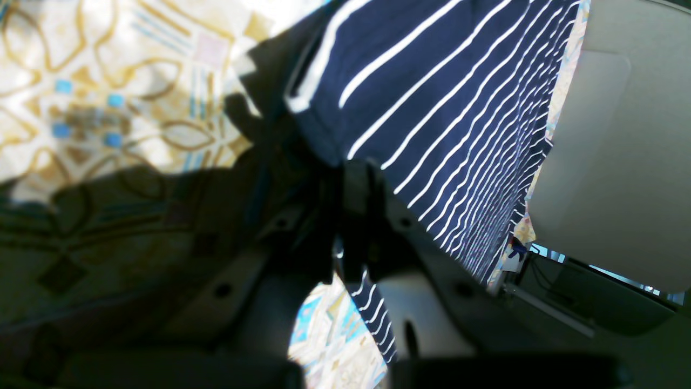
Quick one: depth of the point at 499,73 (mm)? 232 millimeters
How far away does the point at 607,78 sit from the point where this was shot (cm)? 58.8 centimeters
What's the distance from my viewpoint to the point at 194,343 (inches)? 2.0 inches
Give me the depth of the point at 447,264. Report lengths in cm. 7.0 centimeters
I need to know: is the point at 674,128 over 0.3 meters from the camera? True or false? true
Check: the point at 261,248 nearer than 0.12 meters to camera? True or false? true
